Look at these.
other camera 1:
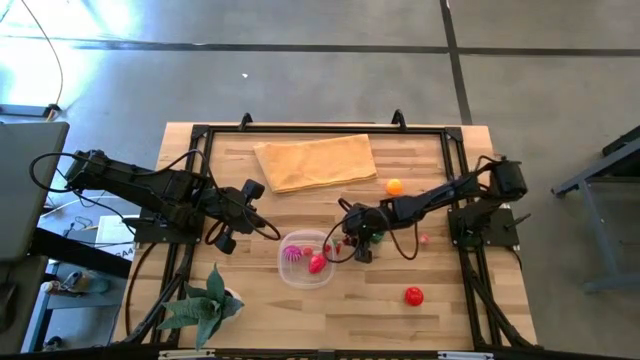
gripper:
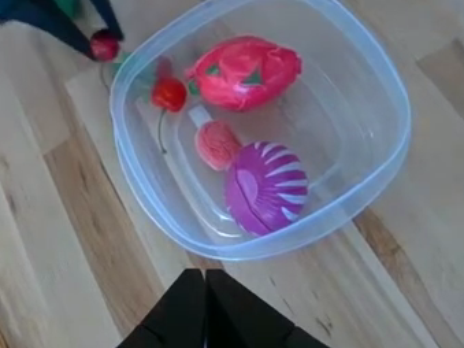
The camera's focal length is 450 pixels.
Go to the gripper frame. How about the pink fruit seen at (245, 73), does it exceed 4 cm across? Yes.
